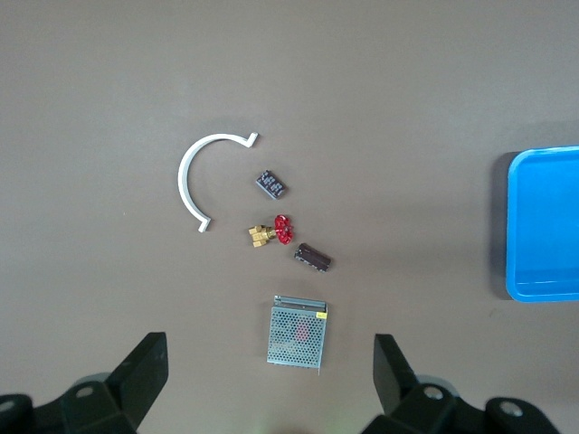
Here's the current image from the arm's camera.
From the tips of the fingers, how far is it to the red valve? roughly 17.1 in
